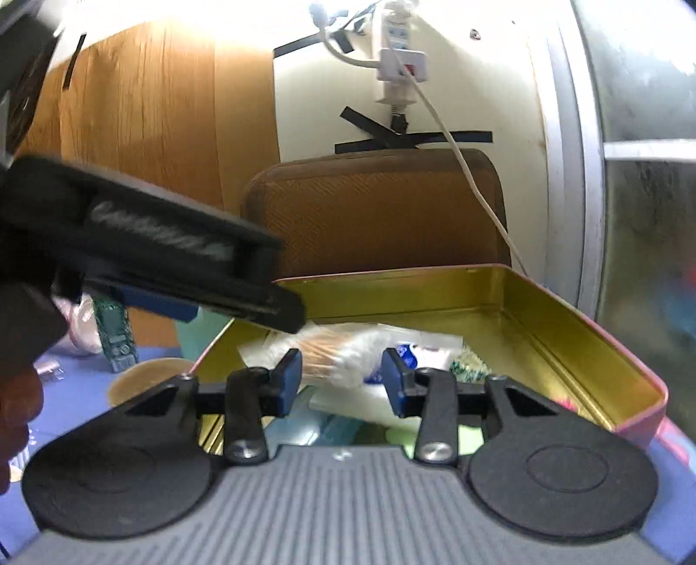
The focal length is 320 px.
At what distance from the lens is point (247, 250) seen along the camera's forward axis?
0.086 m

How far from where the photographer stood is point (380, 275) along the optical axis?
1.335 ft

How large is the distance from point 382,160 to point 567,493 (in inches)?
16.60

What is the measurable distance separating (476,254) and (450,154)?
146 millimetres

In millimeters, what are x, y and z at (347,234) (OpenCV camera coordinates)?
(12, -57, 421)

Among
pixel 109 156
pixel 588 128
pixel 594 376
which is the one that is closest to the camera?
pixel 594 376

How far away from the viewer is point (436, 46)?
38.5 cm

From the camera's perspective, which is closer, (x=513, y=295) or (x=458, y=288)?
(x=513, y=295)

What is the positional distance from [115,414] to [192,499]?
0.034m

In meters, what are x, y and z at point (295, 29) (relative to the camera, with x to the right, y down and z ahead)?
(-0.064, -0.371, 0.374)

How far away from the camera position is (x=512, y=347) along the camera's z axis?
32.1 centimetres

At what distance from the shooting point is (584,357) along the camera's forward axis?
0.211 m

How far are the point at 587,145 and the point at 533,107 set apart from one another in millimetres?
111

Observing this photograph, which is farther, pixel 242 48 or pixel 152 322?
pixel 152 322

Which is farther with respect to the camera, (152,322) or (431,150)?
(152,322)

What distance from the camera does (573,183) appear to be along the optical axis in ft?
1.283

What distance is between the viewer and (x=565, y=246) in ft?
1.409

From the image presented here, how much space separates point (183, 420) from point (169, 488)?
2.2cm

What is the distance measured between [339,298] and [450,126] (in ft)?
0.974

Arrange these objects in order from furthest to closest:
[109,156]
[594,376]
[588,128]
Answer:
1. [109,156]
2. [588,128]
3. [594,376]

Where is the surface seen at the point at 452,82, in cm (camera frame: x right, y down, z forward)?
(17.1, -29.4, 40.0)

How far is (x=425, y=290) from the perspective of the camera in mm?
407

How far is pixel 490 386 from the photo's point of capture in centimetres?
7.9
